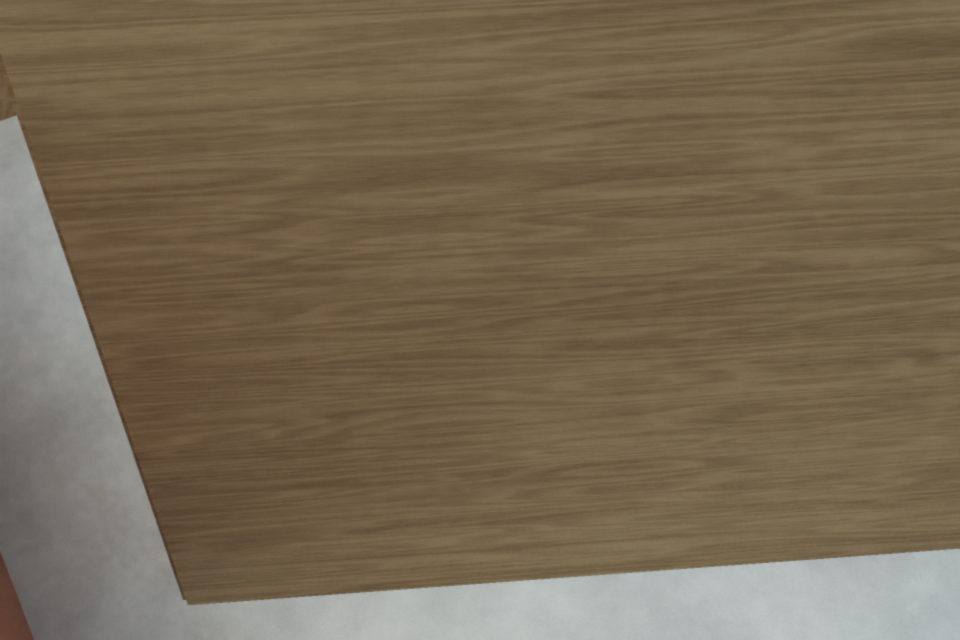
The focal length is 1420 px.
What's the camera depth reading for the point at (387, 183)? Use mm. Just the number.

545

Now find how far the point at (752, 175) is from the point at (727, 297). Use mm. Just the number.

75

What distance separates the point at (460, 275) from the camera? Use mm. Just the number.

590

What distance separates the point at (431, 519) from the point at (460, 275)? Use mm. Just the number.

194

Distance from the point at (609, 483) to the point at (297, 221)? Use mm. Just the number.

251

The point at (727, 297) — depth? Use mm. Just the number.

616

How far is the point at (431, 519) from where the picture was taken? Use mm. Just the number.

740

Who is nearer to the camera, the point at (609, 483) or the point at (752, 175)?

point at (752, 175)

